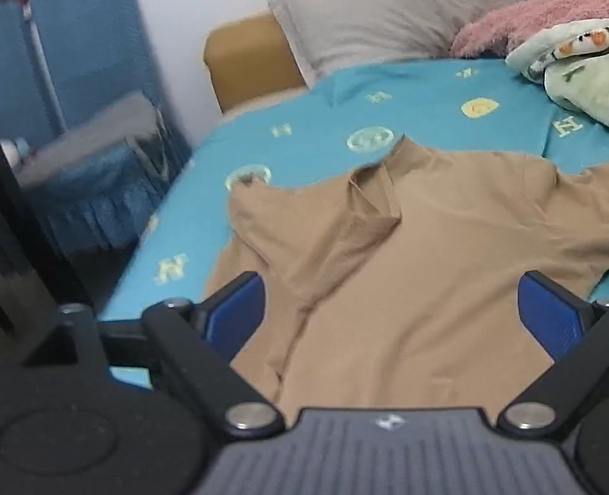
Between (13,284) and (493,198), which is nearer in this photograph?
(493,198)

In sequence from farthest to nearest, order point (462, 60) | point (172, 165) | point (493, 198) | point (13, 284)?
point (13, 284) → point (172, 165) → point (462, 60) → point (493, 198)

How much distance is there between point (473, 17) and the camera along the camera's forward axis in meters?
0.968

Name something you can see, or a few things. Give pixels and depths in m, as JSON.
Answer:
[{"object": "shirt", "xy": [417, 255], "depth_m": 0.461}]

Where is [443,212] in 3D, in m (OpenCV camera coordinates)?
(0.152, -0.037, 0.507)

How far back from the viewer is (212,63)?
1.180 meters

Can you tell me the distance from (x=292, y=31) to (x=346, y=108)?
330 mm

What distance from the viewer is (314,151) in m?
0.771

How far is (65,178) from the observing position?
3.473 ft

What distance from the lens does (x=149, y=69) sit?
1.308 m

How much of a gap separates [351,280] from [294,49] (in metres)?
0.802

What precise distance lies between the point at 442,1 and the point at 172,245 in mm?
812

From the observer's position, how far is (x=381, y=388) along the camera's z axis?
0.351 m

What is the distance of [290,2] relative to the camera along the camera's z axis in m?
1.060

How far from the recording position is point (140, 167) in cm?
110.1

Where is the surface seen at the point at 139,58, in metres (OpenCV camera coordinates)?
(-0.512, -0.532, 1.286)

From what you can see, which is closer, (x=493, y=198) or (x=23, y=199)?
(x=493, y=198)

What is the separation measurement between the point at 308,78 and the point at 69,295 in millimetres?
742
